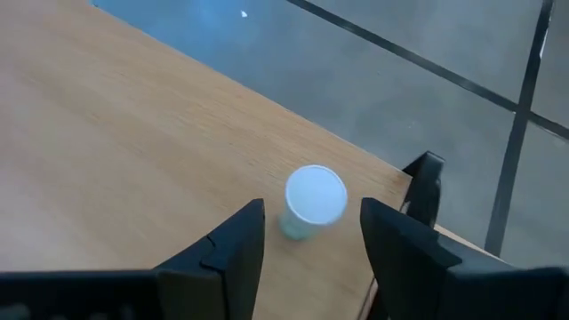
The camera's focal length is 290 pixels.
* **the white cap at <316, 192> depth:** 123 mm
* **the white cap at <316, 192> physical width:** 26 mm
